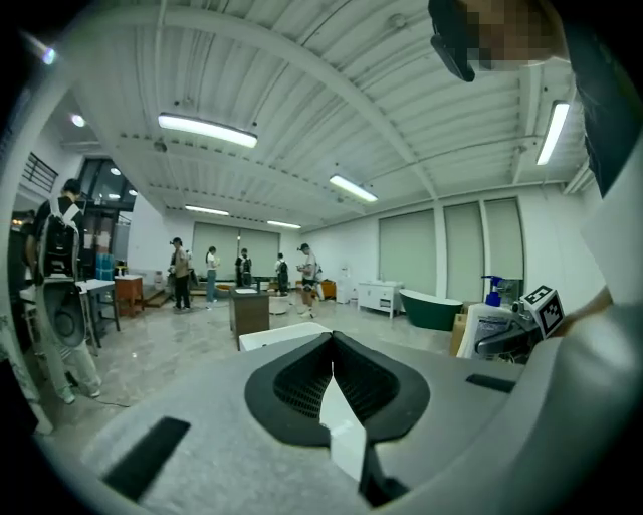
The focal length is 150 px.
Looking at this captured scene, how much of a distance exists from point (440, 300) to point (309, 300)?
104.21 inches

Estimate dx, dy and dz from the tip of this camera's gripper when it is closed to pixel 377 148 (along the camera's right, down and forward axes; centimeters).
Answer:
(75.6, -165.5, 176.7)

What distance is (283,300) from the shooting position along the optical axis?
11.195 feet

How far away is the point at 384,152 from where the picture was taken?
193.4 centimetres

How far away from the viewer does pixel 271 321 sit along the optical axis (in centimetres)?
280.7

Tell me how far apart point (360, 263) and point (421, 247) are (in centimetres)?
175.9

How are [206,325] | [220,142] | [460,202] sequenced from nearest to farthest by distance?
[220,142]
[206,325]
[460,202]

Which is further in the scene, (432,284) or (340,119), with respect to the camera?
(432,284)

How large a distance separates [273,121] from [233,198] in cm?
284.8

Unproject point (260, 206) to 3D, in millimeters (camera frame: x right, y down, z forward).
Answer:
(-1893, -1520, 4180)

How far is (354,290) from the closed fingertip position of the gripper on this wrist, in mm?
4580

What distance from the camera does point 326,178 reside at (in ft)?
9.193

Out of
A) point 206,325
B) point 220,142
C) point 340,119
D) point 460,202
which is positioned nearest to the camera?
point 340,119

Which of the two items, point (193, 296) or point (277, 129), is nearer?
point (277, 129)

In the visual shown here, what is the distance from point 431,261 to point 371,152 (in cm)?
261.5

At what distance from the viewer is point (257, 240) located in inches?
218.41

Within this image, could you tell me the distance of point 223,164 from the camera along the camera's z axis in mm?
1943

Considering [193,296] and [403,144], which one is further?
[193,296]

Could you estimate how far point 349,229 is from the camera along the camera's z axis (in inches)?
188.33

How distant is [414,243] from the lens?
3355 mm

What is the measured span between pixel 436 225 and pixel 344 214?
8.925 feet

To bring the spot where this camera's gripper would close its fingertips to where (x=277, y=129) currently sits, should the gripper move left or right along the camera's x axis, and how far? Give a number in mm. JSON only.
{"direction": "left", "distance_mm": 617}

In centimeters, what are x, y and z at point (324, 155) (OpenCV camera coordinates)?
(-1.3, -161.0, 212.3)

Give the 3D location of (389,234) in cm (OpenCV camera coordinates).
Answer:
(171.1, -61.7, 384.3)

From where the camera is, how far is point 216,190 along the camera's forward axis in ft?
10.110

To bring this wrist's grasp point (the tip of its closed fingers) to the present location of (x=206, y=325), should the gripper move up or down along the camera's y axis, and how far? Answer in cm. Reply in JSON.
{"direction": "down", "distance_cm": 113.7}

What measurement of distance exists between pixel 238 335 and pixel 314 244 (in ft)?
15.018
